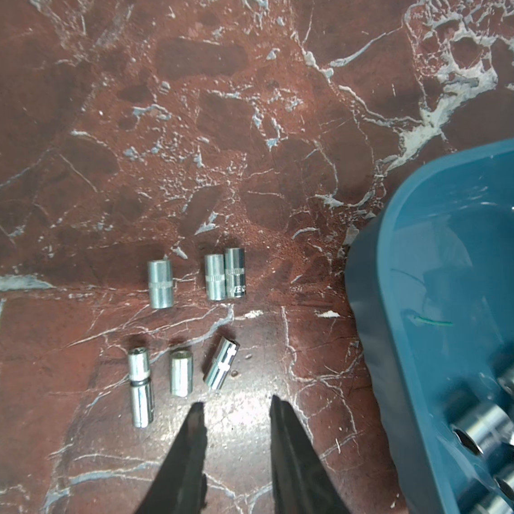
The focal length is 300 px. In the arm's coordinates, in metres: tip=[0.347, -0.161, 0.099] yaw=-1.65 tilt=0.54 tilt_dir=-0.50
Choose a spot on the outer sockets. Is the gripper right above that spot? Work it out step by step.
Outer sockets: pixel (181, 373)
Spot straight below the gripper: (205, 338)
Offset right in the picture ≈ -0.015 m
Offset up in the picture ≈ -0.013 m
Picture right, in the arm's axes = (cos(yaw), sin(yaw)) = (cos(-1.65), sin(-1.65)) = (-0.079, -0.997)
Picture up, in the arm's axes = (-sin(yaw), cos(yaw)) = (0.997, -0.079)
Move = offset right × picture right + offset up × picture up = -0.015 × (-0.079, -0.997) + (-0.013) × (0.997, -0.079) = (-0.012, 0.016) m
New position = tip + move = (0.347, -0.161) + (-0.012, 0.016) = (0.335, -0.145) m
Length of the move = √((-0.012)² + 0.016²) = 0.02000 m
Lined up (within 0.02 m)? 0.02000 ≥ 0.02, so no
